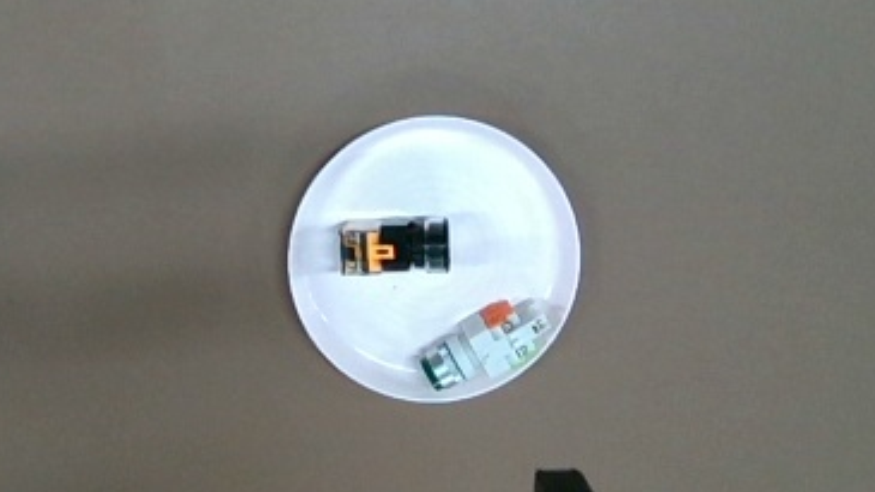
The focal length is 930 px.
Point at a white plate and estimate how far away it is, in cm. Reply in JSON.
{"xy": [420, 166], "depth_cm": 58.9}
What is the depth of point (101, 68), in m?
0.59
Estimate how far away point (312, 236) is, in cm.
59.2
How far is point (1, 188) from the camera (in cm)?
59.8
